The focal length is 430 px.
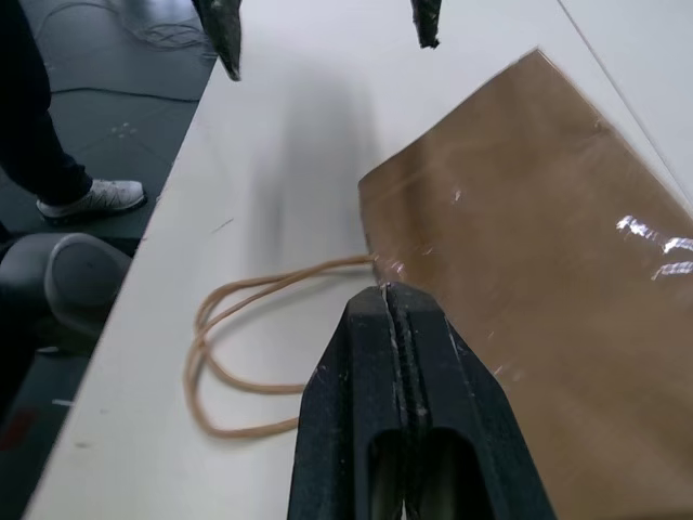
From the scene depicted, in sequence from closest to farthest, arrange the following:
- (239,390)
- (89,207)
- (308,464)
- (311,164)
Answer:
(308,464) < (239,390) < (311,164) < (89,207)

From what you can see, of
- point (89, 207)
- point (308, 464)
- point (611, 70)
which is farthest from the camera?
point (89, 207)

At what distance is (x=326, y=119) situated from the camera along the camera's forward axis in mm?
318

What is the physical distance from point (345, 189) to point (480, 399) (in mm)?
224

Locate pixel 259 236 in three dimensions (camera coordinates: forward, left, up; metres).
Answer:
(0.245, 0.048, 0.014)

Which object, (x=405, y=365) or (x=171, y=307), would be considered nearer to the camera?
(x=405, y=365)

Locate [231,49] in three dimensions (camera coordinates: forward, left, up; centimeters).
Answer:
(14.8, 3.9, 7.4)

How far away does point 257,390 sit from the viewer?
0.191 m

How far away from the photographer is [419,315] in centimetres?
7.4

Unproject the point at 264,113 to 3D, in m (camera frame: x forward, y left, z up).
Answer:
(0.315, 0.057, 0.110)

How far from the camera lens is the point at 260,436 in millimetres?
179

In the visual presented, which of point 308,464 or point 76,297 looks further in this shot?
point 76,297

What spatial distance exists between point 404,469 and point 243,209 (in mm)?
217

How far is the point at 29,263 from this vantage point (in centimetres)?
33.2

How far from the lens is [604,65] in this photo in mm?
421

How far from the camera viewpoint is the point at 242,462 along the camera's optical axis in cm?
17.2

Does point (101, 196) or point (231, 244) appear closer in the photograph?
point (231, 244)

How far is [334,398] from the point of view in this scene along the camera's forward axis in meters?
0.064

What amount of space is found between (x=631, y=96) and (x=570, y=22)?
0.471ft

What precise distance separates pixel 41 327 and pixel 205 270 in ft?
0.685

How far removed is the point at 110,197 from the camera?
1.117 metres

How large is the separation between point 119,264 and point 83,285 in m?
0.039

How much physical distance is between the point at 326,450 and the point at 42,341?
39.0 centimetres
